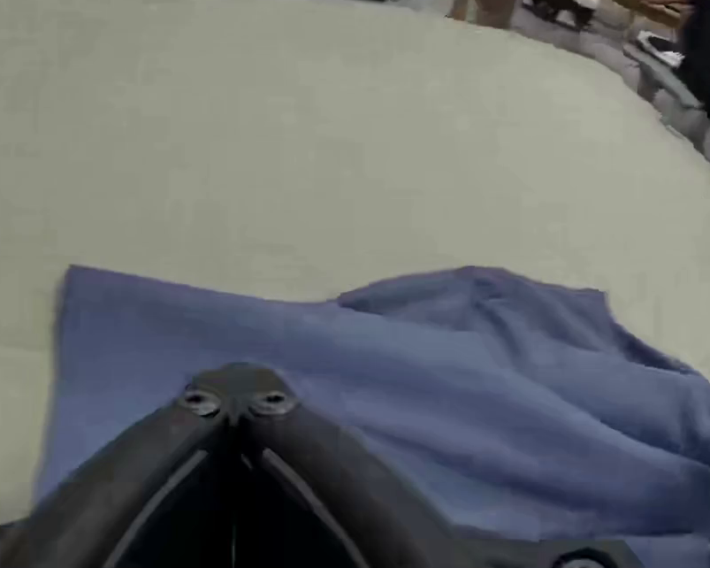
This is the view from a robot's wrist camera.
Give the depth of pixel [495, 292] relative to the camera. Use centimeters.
39.0
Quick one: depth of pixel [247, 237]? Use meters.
0.347
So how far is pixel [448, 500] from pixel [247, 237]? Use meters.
0.215
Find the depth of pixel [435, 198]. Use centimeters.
46.3
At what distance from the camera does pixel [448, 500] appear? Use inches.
10.6
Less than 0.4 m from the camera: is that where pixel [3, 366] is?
Yes.
